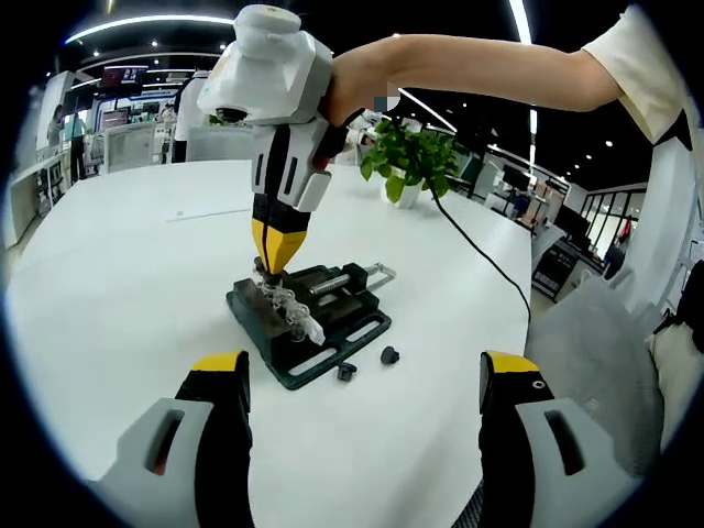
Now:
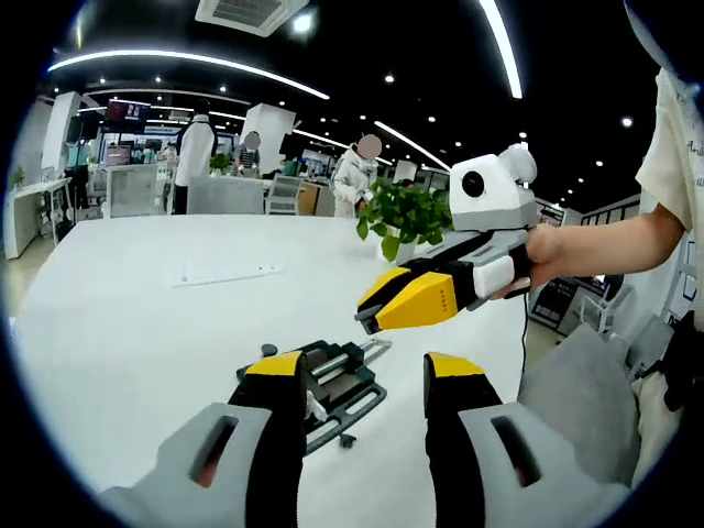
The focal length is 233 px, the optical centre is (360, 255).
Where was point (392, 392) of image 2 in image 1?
[396, 321]
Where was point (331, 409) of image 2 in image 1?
[330, 334]
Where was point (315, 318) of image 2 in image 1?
[315, 246]
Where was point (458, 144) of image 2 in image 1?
[464, 105]
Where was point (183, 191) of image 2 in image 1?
[182, 146]
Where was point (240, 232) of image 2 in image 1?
[240, 174]
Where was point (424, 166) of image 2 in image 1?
[429, 125]
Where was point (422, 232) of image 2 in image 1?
[428, 176]
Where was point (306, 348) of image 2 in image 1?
[303, 271]
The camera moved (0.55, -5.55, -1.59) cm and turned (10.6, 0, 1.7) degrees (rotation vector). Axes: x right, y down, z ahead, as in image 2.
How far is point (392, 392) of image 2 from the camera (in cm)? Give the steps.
Same point in image 1: (396, 321)
Lens distortion: too large to triangulate
Depth: about 27.9 cm
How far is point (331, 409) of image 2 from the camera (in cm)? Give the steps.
Same point in image 1: (330, 334)
Lens distortion: too large to triangulate
Depth: about 22.4 cm
